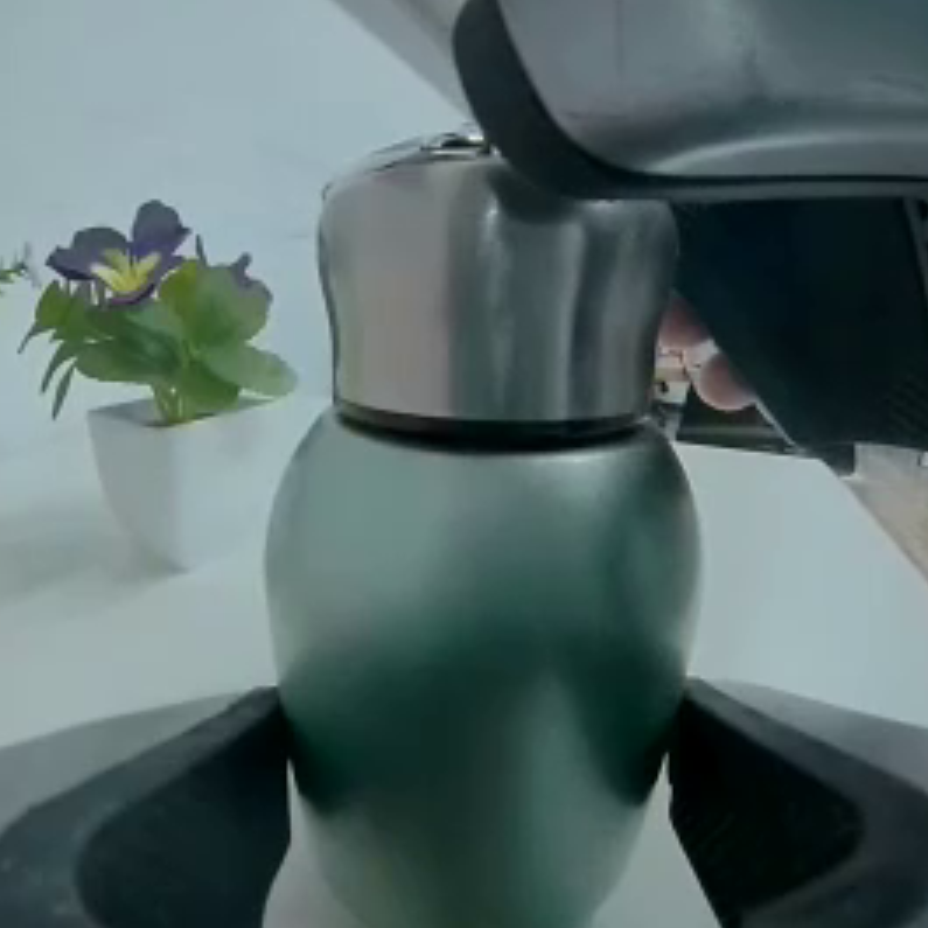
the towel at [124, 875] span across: Not in the image
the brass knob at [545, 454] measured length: Not in this picture
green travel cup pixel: [488, 660]
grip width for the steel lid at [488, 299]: 3.0 cm
